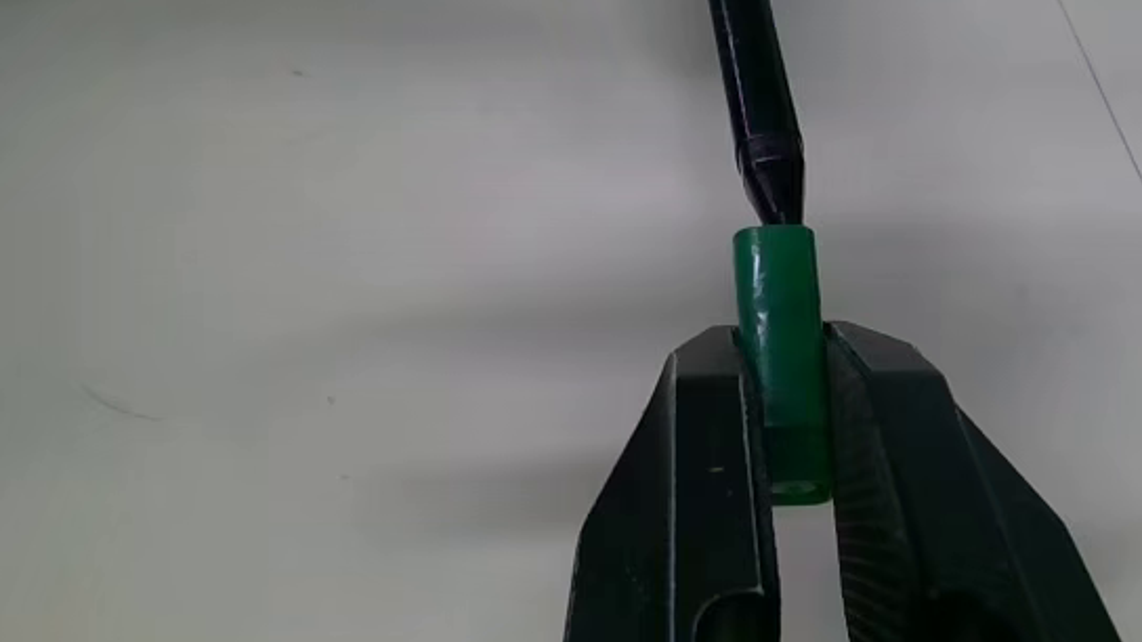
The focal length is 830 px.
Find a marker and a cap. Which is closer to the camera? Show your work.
Marker: pixel (744, 40), depth ~ 12.1 cm
Cap: pixel (773, 336), depth ~ 9.6 cm
Comparison: 9.6 < 12.1
Closer: cap
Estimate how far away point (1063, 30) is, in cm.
30.5
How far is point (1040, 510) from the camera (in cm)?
6.6
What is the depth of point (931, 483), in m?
0.07
